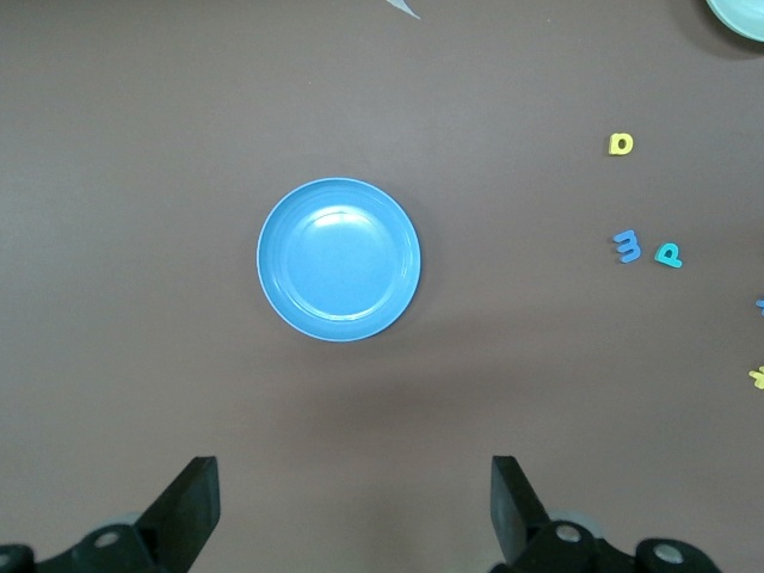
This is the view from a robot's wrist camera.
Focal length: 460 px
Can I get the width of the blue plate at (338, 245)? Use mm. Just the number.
195
